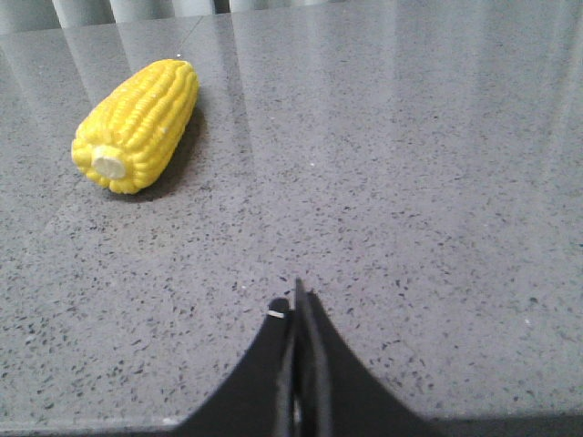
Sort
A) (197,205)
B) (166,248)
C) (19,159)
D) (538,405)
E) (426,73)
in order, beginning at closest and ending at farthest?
(538,405) → (166,248) → (197,205) → (19,159) → (426,73)

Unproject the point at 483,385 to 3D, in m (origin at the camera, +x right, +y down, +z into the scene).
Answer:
(0.064, 0.058, 0.148)

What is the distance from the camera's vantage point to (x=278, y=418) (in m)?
0.07

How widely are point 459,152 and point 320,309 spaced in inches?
7.99

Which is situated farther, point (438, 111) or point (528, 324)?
point (438, 111)

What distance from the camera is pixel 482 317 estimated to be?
0.559 ft

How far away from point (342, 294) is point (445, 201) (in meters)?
0.09

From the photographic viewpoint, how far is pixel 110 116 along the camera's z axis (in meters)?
0.24

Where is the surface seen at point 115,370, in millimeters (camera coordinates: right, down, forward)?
(-64, 60, 166)

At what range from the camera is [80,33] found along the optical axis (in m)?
0.65

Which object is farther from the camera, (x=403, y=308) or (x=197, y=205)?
(x=197, y=205)

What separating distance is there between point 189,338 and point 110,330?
0.03m

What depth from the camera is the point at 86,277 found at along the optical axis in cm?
21.0

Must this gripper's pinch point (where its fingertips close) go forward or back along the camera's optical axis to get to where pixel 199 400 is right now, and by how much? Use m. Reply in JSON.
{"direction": "forward", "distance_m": 0.037}

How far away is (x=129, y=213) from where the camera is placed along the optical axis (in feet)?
0.82

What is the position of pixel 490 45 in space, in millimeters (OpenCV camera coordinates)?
(192, -154, 431)

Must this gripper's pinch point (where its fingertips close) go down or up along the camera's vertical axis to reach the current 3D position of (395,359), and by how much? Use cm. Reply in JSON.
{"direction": "down", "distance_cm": 2.1}

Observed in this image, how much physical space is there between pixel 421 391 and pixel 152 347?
99 mm

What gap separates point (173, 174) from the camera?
0.28m

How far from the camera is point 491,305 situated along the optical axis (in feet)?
0.57

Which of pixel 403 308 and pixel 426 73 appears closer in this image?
pixel 403 308

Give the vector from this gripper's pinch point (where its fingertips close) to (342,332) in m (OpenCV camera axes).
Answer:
(0.018, 0.015, 0.054)

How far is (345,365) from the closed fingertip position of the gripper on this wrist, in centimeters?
3.7

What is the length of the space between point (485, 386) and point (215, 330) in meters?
0.10

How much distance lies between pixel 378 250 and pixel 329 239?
0.080 ft

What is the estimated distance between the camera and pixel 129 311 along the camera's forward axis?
18.9 cm

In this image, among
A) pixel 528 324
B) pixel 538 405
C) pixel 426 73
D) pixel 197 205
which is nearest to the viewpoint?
pixel 538 405
